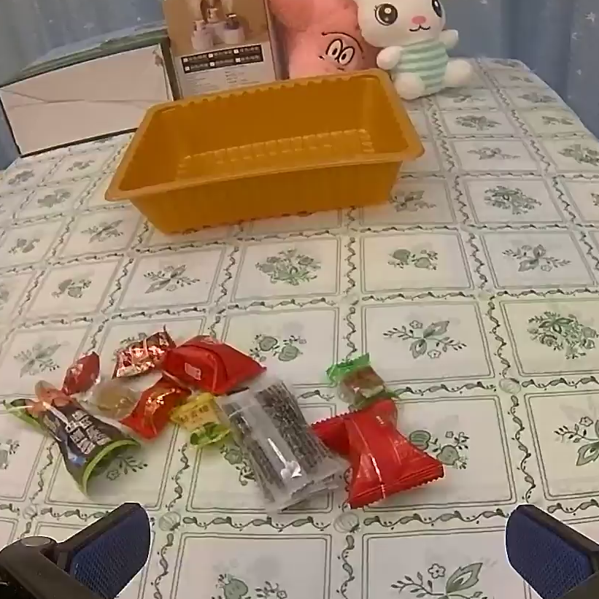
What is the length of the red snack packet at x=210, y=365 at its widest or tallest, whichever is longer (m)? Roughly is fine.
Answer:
0.05 m
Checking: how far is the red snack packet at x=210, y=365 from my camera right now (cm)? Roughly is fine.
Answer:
34 cm
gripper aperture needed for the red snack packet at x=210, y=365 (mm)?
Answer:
33 mm
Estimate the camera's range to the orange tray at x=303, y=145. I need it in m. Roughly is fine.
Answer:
0.56 m
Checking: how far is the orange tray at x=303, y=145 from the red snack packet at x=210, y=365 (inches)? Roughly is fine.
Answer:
13 in
